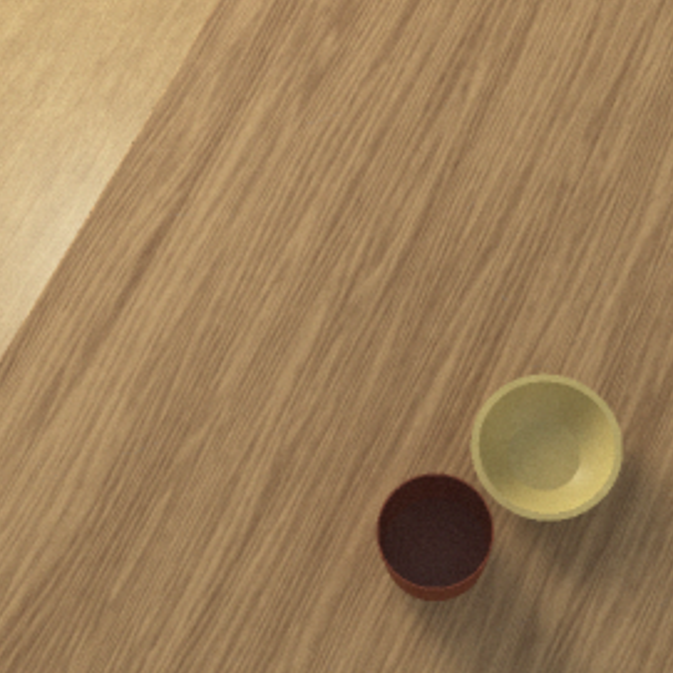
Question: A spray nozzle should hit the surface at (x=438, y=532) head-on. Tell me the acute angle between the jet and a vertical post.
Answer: Approximately 0°.

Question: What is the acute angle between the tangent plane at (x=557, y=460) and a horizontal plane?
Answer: Approximately 0°.

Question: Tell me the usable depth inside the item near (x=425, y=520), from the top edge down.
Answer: Approximately 0.043 m.

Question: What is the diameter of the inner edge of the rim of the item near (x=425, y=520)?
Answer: Approximately 0.057 m.

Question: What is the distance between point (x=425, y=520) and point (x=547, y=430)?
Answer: Approximately 0.083 m.

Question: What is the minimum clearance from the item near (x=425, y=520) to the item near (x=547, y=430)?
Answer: Approximately 0.009 m.

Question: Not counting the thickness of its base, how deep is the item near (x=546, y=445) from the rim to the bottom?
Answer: Approximately 0.018 m.

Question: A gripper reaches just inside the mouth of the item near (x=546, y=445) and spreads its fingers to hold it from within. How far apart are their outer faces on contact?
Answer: Approximately 0.072 m.

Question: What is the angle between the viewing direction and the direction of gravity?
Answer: Approximately 21°.

